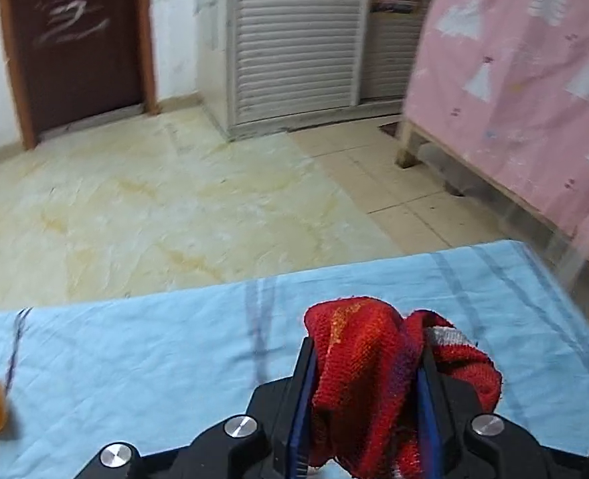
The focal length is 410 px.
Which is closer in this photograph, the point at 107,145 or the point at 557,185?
the point at 557,185

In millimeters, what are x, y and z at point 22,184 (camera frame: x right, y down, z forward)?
(-1474, -292, 1841)

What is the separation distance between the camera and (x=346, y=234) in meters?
1.555

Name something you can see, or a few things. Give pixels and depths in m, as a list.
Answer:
- light blue sheet (147,362): 0.270 m

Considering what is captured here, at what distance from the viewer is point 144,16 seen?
201.3 cm

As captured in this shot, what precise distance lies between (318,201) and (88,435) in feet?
5.038

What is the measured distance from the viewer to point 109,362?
10.55 inches

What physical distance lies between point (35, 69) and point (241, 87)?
130.6 centimetres

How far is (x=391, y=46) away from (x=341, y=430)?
2470 millimetres

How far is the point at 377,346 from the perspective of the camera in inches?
3.68

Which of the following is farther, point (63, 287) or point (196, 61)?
point (196, 61)

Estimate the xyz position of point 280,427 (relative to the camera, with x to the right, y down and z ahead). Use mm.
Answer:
(-4, 38, 78)

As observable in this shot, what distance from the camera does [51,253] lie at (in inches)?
57.19

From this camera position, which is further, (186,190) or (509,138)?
(186,190)

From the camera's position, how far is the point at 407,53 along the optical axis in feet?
7.433

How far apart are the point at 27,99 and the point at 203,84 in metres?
1.119

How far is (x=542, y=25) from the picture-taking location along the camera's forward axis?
1.114 meters

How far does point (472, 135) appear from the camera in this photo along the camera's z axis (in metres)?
1.471
